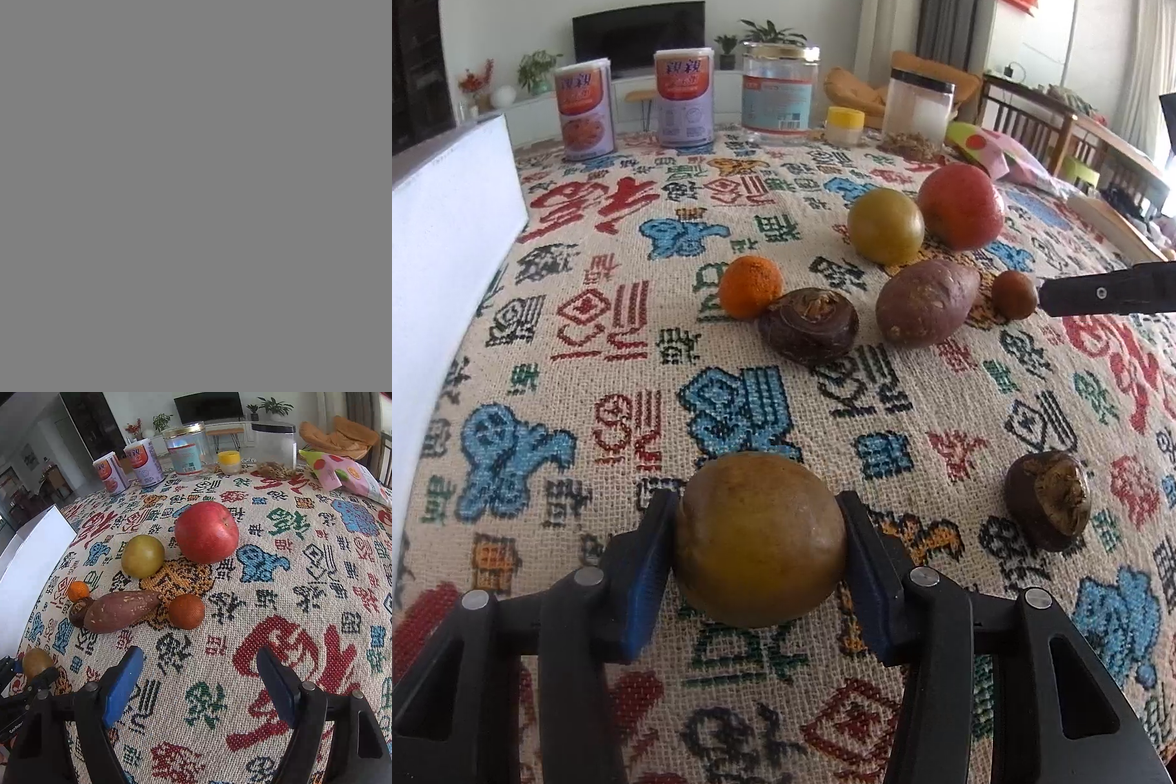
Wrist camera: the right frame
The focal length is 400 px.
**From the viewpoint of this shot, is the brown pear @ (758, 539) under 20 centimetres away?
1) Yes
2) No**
1

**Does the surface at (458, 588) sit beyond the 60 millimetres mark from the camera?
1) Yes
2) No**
1

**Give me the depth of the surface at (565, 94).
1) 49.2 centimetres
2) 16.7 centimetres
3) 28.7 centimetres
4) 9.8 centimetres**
3

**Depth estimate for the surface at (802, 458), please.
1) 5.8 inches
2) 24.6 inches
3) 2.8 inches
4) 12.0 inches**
1

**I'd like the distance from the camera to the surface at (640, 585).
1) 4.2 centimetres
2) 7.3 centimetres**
2

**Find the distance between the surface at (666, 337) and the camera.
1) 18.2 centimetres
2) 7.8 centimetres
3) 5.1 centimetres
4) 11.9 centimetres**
1

